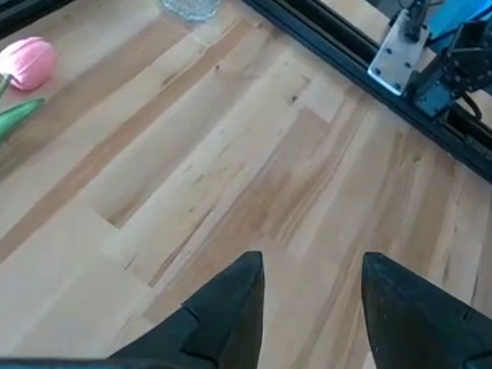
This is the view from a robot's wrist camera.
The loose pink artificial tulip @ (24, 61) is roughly 1.6 inches across.
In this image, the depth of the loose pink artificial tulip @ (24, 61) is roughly 13.3 inches.
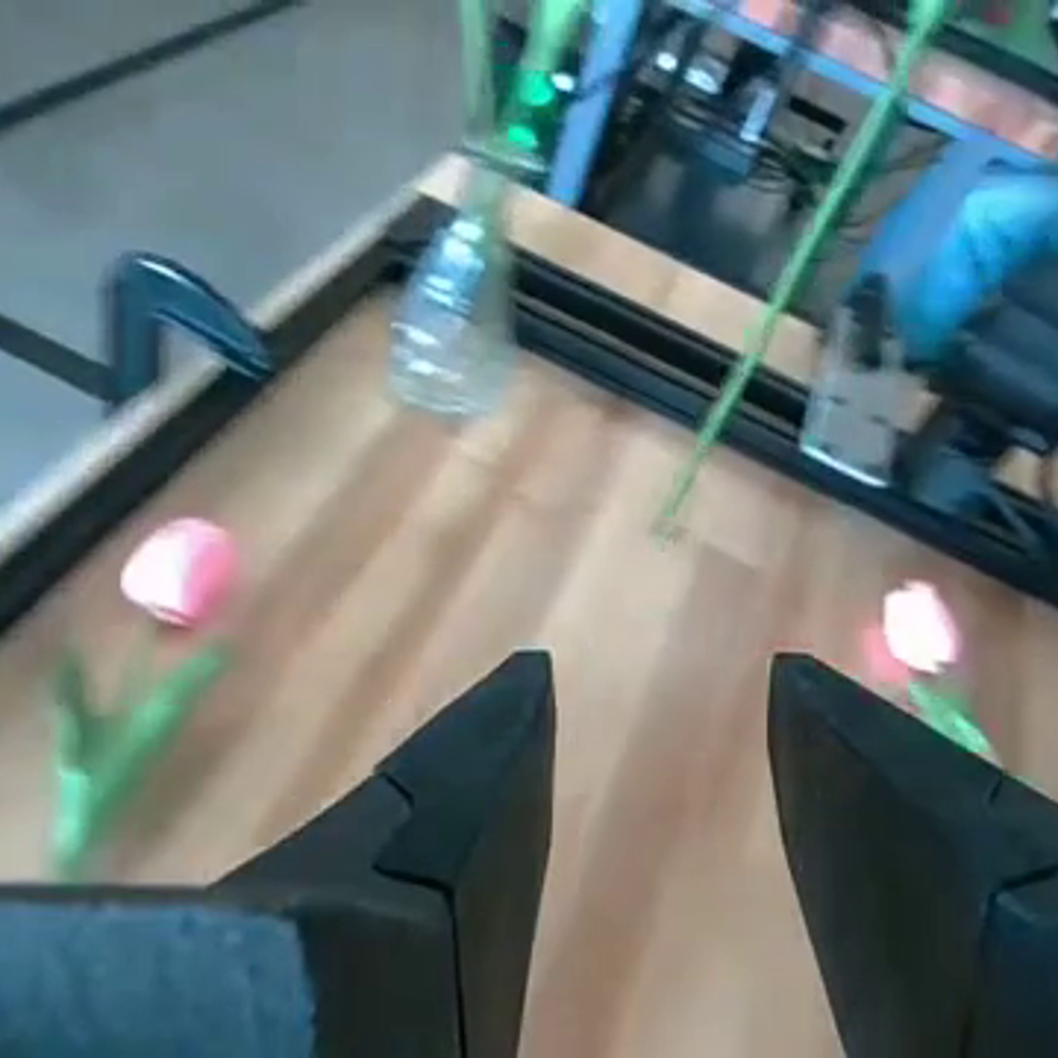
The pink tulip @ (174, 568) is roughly 1.6 inches across.
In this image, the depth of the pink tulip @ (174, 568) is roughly 15.1 inches.
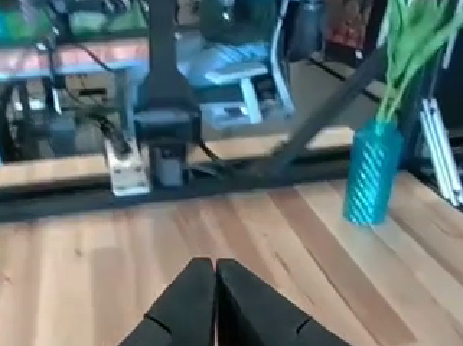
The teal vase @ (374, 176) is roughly 2.1 inches across.
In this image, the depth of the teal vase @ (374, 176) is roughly 22.2 inches.
